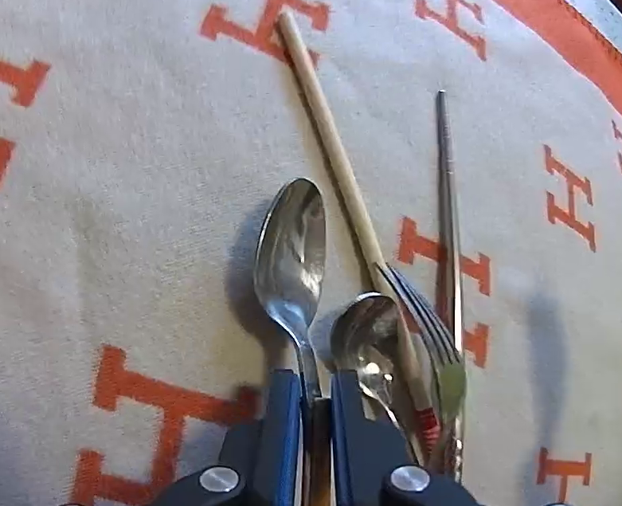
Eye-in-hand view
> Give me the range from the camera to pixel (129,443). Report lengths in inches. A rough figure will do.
4 in, roughly.
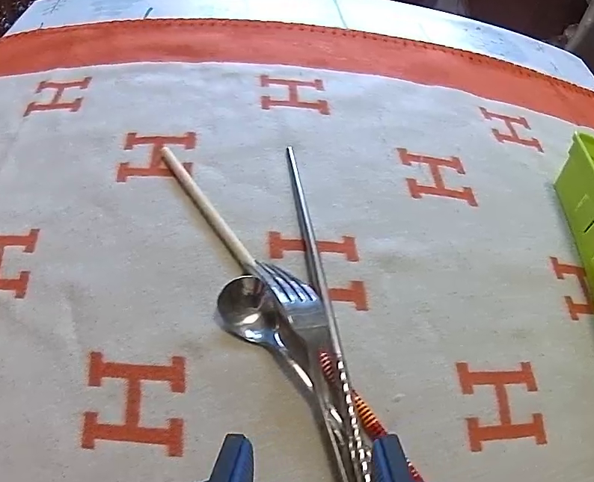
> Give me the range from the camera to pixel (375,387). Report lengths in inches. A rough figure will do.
8 in, roughly.
